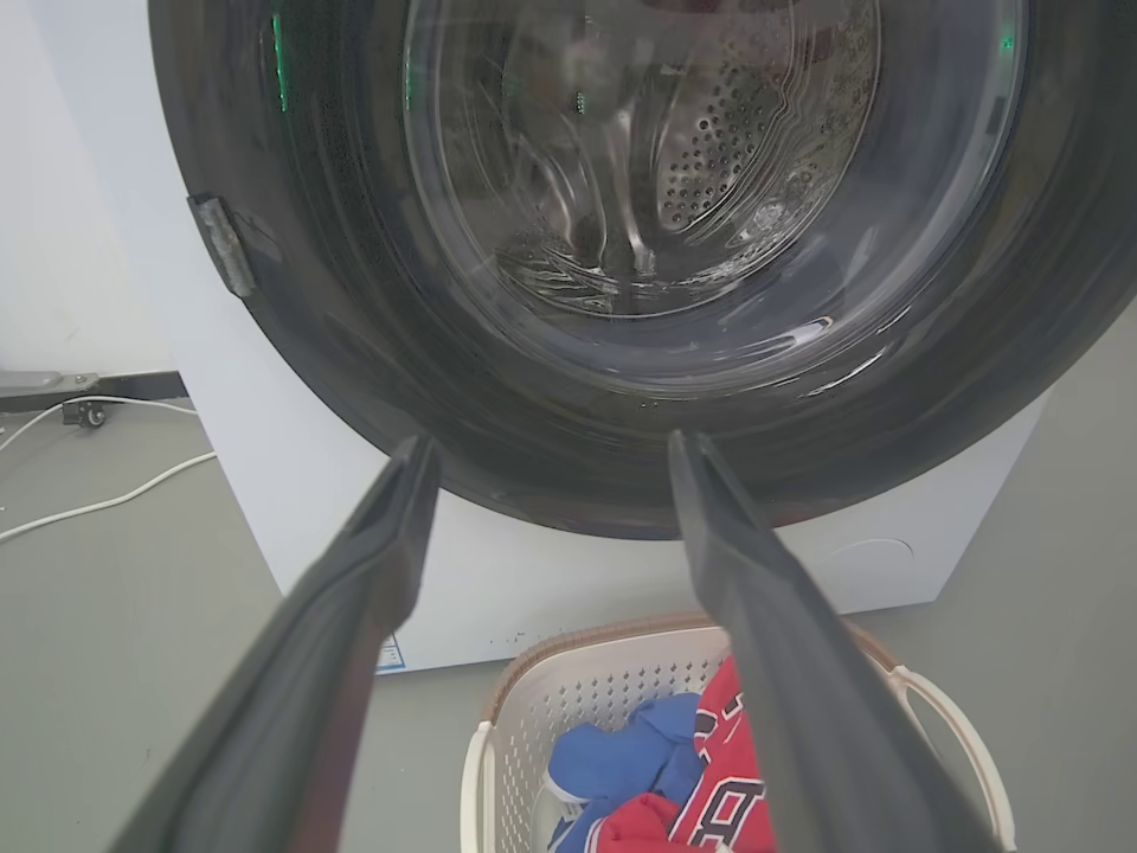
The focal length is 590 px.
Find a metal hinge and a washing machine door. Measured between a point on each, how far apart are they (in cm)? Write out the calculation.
Metal hinge: at (224, 244), depth ≈ 26.2 cm
Washing machine door: at (349, 295), depth ≈ 30.0 cm
Offset across the image ≈ 4.6 cm
Depth offset = 30.0 - 26.2 = 3.8 cm
Straight-line distance = √(offset across the image² + depth offset²) = √(4.6² + 3.8²) = 6.0 cm
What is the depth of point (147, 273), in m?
0.299
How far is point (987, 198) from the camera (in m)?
0.308
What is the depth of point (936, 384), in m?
0.349
